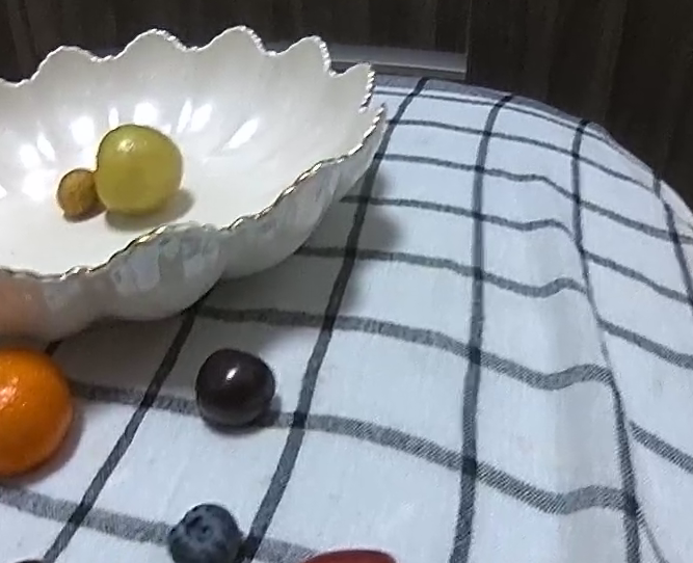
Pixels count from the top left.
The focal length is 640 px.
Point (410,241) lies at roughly 12.3 inches from the camera.
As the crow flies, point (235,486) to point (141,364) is 3.0 inches.
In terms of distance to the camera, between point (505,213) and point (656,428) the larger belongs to point (505,213).
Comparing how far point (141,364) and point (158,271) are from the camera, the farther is point (141,364).
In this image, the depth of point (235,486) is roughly 7.7 inches.
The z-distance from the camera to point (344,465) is 8.0 inches.
